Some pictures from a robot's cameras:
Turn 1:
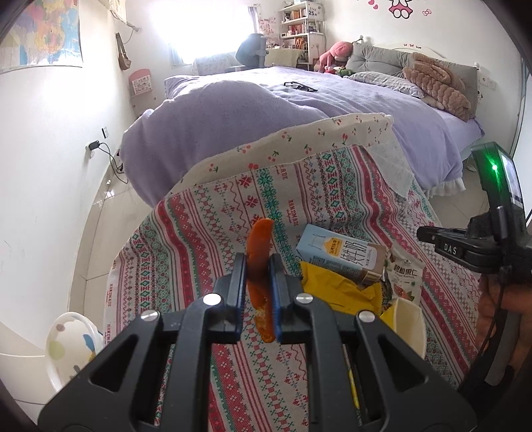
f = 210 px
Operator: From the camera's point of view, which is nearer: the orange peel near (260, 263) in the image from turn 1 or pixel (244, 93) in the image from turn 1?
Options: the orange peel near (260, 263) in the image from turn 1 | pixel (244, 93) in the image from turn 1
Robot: the orange peel near (260, 263) in the image from turn 1
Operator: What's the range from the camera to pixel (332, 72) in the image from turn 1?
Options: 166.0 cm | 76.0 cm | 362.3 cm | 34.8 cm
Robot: 166.0 cm
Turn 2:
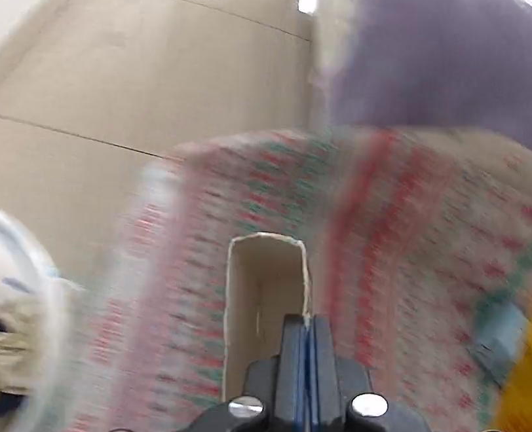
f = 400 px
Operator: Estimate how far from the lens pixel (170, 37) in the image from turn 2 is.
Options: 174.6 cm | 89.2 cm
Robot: 89.2 cm
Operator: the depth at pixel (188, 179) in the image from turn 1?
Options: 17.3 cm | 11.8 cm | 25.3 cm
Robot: 25.3 cm
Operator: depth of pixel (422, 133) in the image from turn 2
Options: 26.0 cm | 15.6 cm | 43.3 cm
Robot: 26.0 cm
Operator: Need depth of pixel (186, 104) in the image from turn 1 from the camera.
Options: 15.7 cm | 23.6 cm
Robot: 23.6 cm
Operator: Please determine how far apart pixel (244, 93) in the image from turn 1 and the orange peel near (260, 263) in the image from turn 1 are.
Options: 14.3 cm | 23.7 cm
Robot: 23.7 cm
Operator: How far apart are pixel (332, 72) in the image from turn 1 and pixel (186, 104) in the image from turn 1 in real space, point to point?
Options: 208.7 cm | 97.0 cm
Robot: 208.7 cm
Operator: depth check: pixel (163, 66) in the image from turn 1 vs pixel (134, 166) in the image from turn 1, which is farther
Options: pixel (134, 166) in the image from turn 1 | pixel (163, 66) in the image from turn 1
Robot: pixel (163, 66) in the image from turn 1
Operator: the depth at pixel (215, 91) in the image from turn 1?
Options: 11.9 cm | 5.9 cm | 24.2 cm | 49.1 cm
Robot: 24.2 cm
